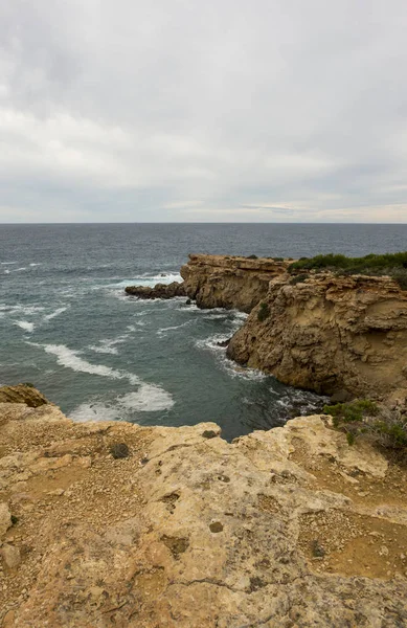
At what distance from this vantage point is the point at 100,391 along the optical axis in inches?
1036

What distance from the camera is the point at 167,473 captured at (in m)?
10.5

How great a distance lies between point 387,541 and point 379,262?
78.7 ft

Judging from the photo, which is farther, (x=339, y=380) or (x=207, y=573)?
(x=339, y=380)

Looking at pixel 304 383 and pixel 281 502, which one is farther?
pixel 304 383

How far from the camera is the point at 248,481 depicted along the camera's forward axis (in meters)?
10.2

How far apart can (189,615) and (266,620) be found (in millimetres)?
1487

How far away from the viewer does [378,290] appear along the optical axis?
24469mm

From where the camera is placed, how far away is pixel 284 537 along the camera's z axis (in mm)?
8578

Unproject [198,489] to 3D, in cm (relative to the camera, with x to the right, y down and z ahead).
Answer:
(-15, 490, 984)

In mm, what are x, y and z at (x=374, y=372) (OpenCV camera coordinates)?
(12022, 4093, 24797)

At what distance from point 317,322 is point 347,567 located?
67.4 ft

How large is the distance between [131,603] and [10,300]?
55.1m

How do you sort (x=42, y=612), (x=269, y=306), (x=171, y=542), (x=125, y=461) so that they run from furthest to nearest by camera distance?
(x=269, y=306) → (x=125, y=461) → (x=171, y=542) → (x=42, y=612)

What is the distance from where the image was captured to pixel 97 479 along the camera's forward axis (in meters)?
10.4

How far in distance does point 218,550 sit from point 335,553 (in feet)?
9.18

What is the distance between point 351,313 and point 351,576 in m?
19.8

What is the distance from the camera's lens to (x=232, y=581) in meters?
7.48

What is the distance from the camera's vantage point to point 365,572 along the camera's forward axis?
25.7 ft

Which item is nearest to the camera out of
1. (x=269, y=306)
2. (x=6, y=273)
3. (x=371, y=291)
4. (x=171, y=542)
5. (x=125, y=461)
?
(x=171, y=542)

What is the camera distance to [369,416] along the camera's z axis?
44.8ft

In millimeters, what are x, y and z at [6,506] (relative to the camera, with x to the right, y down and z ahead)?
(-5168, 5044, 9242)

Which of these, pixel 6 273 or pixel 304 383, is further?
pixel 6 273
